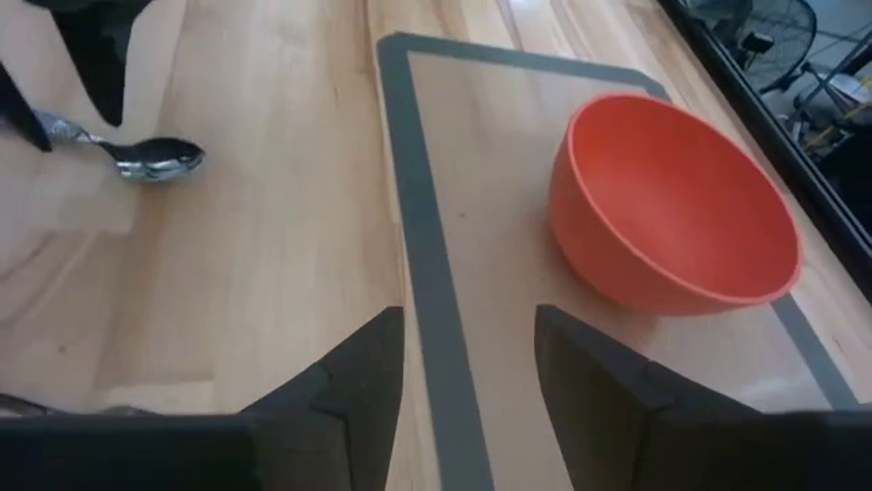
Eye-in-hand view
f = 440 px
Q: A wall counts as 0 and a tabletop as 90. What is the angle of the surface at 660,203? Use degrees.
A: 38
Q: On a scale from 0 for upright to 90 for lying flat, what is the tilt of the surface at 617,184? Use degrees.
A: 44
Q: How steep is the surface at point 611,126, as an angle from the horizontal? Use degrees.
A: 71
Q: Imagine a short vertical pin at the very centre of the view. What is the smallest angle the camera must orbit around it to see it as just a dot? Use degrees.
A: 36
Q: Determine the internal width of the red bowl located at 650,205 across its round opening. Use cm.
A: 14.1
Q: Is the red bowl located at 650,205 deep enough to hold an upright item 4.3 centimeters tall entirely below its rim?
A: Yes
